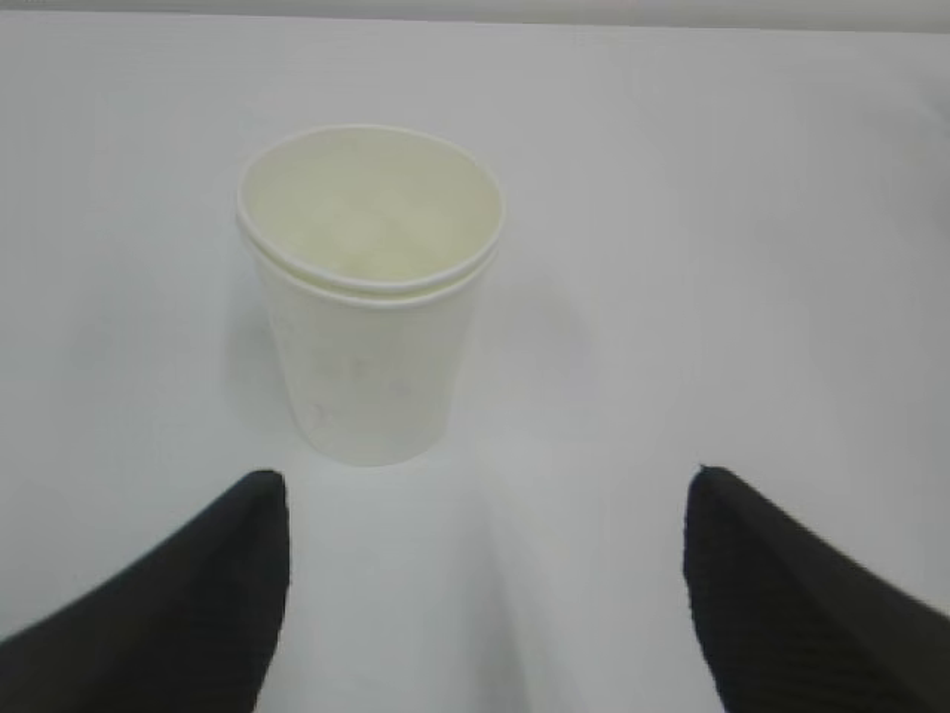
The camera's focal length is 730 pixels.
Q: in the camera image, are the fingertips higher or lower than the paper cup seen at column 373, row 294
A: lower
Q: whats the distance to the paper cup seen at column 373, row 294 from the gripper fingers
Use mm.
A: 74
